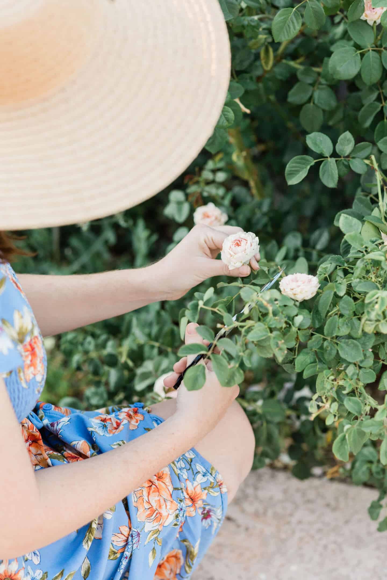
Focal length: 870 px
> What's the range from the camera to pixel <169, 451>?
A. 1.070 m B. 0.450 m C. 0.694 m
A
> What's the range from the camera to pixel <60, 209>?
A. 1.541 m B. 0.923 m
B
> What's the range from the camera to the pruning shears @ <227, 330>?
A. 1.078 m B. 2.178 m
A
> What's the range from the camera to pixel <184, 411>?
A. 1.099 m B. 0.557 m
A
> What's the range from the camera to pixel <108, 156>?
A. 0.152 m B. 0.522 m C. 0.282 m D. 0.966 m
D
